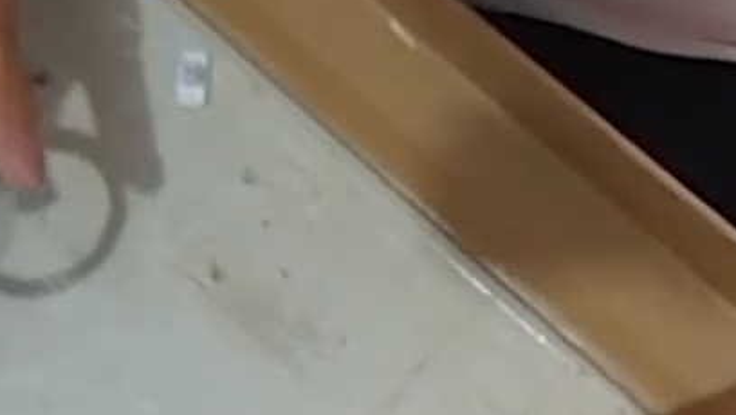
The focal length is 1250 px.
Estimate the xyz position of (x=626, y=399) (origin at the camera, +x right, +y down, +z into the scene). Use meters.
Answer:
(0.083, 0.062, 0.403)

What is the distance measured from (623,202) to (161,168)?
15.5cm

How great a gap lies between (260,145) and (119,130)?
1.94 inches

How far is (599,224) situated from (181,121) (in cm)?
14.6

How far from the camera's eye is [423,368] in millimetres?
409

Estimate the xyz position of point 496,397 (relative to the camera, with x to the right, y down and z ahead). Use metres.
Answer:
(0.042, 0.061, 0.406)

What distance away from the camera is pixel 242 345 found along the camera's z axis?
1.341 feet

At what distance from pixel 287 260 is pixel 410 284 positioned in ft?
0.136

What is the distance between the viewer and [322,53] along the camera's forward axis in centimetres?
42.8

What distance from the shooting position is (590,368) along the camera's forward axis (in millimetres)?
403

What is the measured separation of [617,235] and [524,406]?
6.3 cm

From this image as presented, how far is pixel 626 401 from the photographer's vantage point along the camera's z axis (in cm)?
40.4

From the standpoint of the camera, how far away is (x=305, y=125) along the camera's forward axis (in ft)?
1.400

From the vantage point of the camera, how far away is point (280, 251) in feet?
1.370

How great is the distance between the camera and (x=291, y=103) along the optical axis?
42.8 cm

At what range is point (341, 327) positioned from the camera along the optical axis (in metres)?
0.411

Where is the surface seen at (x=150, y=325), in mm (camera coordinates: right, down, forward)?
(-70, 38, 409)

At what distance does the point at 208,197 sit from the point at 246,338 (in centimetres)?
5.0
